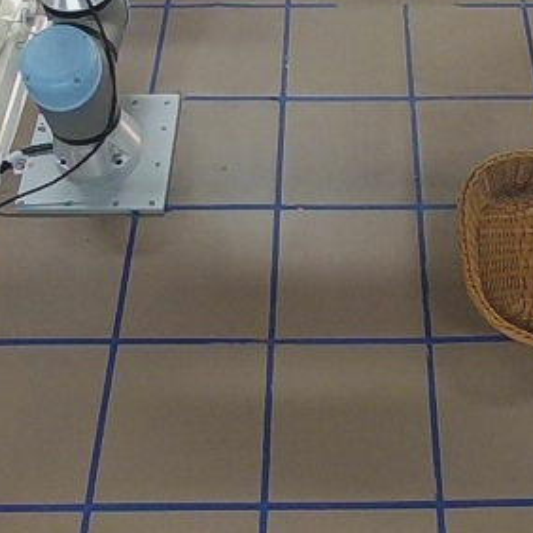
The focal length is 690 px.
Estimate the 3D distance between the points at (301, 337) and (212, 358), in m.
0.138
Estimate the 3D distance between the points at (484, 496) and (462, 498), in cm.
3.1
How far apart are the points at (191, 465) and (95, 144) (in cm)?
53.3
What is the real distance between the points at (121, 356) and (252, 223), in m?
0.297
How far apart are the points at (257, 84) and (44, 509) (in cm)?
80.2
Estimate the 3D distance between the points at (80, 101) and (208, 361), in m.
0.437
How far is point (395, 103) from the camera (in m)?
1.298
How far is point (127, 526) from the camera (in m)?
0.936
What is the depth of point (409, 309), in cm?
108.9
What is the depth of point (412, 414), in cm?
100.7
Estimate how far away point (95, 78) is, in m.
1.040
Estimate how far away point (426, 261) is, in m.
1.130
